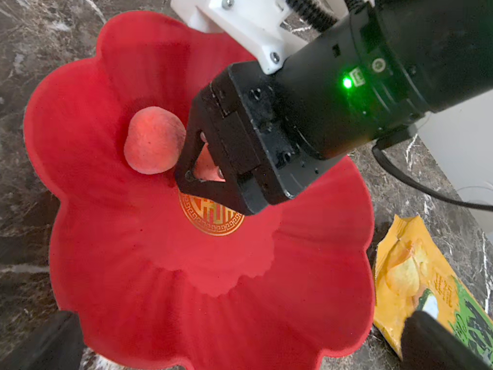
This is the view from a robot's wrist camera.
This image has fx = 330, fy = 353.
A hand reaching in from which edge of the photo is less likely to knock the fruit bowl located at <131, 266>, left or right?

right

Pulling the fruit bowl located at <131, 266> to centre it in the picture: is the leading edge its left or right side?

right

